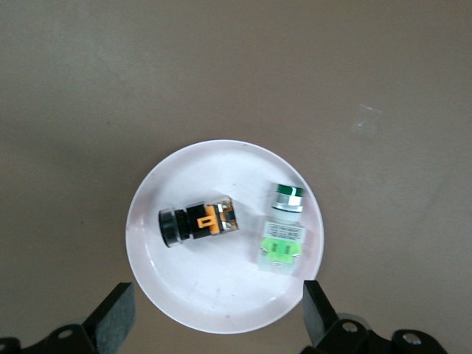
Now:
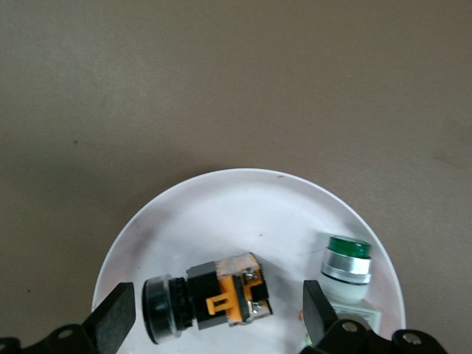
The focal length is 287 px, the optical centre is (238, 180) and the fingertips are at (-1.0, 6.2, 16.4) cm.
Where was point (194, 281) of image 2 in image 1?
[190, 209]
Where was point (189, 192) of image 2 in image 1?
[187, 156]
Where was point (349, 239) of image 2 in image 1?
[291, 186]
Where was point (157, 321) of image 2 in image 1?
[168, 232]
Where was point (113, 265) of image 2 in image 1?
[138, 203]
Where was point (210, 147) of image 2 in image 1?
[200, 125]
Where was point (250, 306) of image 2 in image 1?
[224, 224]
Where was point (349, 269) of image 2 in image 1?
[288, 203]
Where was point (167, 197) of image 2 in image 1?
[172, 158]
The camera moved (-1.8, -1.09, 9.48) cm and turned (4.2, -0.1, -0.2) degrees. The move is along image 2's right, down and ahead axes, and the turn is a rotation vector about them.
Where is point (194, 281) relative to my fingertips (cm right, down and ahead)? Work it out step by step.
In image 1: (190, 209)
Lens distortion: small
Without the rotation = (190, 209) rotated by (-4.2, 0.1, 0.2) degrees = (190, 230)
Shift in y = 230 - 281 = -51 px
Pixels from centre = 230 - 180 = 50 px
Depth = (focal length * move down - pixels from centre * move ahead) / shift = (287 * (-1.09) - 50 * 9.48) / (-51) = (-312.83 - 474) / (-51) = -786.83 / (-51) = 15.4 cm
Right of the camera = (x - centre x) * depth / focal length = (194 - 238) * 15.4 / 287 = -2.4 cm
Down from the camera = (y - centre y) * depth / focal length = (281 - 180) * 15.4 / 287 = 5.4 cm
Offset = (right, down, depth) - fingertips = (-2.4, 5.4, 15.4) - (-1.0, 6.2, 16.4) = (-1.4, -0.8, -1.0) cm
Between the fingers? yes
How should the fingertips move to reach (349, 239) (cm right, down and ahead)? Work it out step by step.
In image 1: (291, 186)
Lens distortion: small
Without the rotation = (291, 186) rotated by (-4.2, 0.1, 0.2) degrees = (292, 207)
Shift in x = 292 - 349 = -57 px
Pixels from centre = 292 - 238 = 54 px
Depth = (focal length * move right - pixels from centre * move ahead) / shift = (287 * (-1.8) - 54 * 9.48) / (-57) = (-516.6 - 511.92) / (-57) = -1028.52 / (-57) = 18.0 cm
Right of the camera = (x - centre x) * depth / focal length = (349 - 238) * 18.0 / 287 = 7.0 cm
Down from the camera = (y - centre y) * depth / focal length = (239 - 180) * 18.0 / 287 = 3.7 cm
Offset = (right, down, depth) - fingertips = (7.0, 3.7, 18.0) - (-1.0, 6.2, 16.4) = (8.0, -2.5, 1.6) cm
Between the fingers? no
